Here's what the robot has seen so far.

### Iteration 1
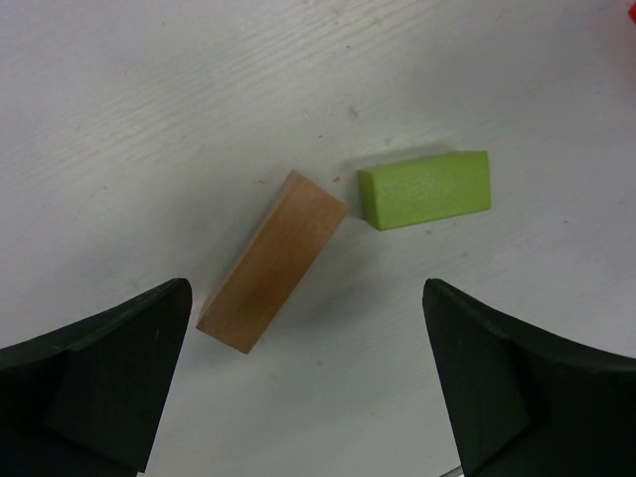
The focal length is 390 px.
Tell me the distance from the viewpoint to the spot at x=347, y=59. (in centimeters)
15.9
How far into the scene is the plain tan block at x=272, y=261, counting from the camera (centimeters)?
15.4

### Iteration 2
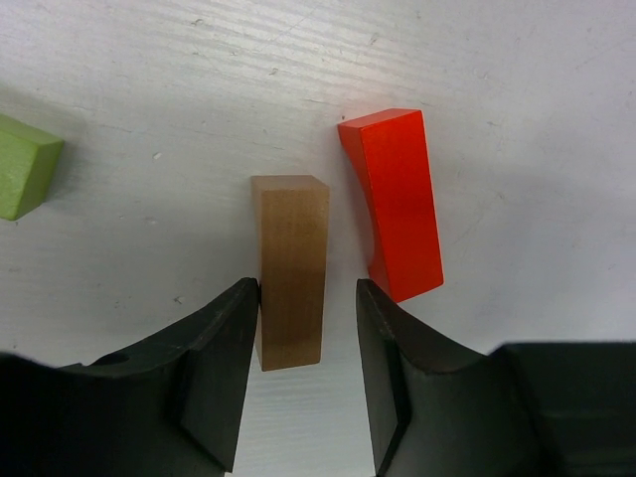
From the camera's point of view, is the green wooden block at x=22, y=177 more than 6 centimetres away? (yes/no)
yes
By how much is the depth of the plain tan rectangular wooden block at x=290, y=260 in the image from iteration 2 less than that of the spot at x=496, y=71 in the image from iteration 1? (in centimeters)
2.8
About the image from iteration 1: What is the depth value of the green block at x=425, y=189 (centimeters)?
15.7
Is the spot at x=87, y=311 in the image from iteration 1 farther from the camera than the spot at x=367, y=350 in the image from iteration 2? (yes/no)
yes
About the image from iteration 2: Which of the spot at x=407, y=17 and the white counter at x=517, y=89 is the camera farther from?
white counter at x=517, y=89
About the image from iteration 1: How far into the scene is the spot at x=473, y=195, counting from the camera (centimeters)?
16.0
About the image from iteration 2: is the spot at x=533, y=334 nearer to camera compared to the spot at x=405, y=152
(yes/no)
no
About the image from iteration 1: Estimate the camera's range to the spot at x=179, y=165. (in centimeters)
15.9
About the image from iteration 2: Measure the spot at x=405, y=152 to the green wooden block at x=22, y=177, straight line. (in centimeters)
12.5
